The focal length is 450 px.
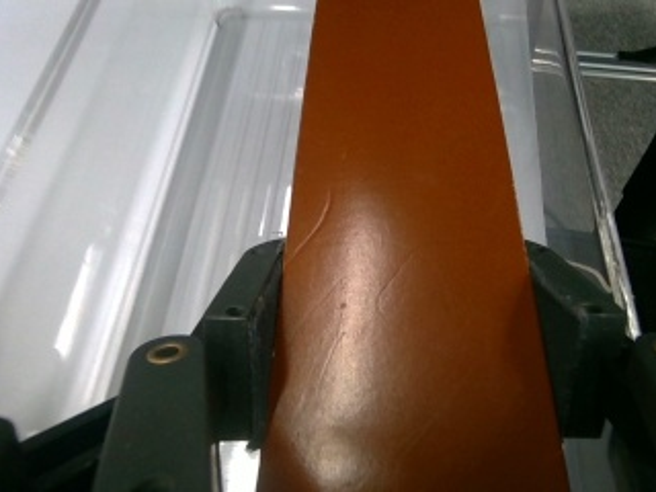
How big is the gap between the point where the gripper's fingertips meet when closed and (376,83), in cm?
5.0

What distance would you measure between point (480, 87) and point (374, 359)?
75 millimetres

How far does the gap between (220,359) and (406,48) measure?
0.10 meters

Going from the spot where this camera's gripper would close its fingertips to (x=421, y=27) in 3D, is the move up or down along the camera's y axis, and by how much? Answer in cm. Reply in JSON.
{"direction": "up", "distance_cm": 7.2}

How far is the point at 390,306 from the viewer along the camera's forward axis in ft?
0.27

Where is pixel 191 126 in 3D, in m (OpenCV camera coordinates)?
(-0.066, -0.059, 0.221)

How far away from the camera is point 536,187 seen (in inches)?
7.51

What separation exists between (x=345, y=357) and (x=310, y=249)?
0.02m

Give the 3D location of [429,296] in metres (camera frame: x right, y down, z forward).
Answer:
(0.019, 0.010, 0.083)

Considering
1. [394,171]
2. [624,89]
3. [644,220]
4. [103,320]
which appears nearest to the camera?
[394,171]

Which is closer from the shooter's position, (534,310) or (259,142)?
(534,310)

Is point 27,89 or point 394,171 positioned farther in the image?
point 27,89

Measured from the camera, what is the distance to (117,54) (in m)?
0.25

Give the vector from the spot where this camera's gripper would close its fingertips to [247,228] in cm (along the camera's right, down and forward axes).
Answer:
(-4.9, -1.5, 8.0)

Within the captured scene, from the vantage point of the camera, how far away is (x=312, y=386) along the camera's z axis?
78 mm

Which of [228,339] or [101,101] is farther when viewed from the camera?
[101,101]

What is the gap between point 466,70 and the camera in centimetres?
11.6

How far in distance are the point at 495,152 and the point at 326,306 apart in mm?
51

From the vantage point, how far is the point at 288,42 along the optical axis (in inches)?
9.57

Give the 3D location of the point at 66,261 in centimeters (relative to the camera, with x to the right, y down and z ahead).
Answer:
(-11.0, 0.6, 19.2)

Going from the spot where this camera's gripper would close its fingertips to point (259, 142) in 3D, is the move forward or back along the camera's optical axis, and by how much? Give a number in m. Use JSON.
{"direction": "forward", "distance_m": 0.101}

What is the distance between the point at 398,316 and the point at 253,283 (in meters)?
0.03

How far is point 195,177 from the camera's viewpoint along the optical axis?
207 millimetres

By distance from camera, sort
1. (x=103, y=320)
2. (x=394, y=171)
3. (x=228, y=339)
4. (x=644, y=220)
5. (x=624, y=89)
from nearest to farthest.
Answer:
(x=228, y=339) → (x=394, y=171) → (x=103, y=320) → (x=644, y=220) → (x=624, y=89)

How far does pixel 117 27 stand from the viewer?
0.838 feet

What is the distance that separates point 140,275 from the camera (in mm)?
187
